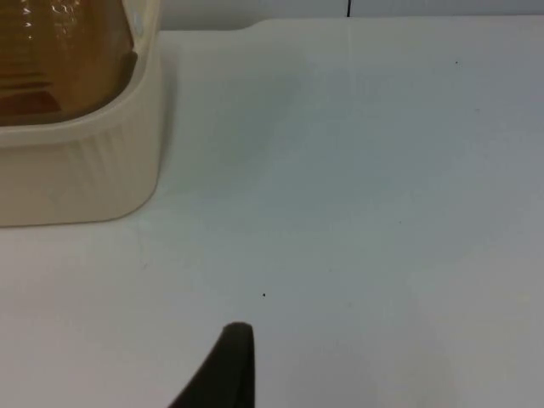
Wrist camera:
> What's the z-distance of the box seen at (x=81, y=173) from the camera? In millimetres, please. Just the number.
439
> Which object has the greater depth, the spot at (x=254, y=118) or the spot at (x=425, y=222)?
spot at (x=254, y=118)
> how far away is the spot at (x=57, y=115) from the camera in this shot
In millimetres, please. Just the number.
395
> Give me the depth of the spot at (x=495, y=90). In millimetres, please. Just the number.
615
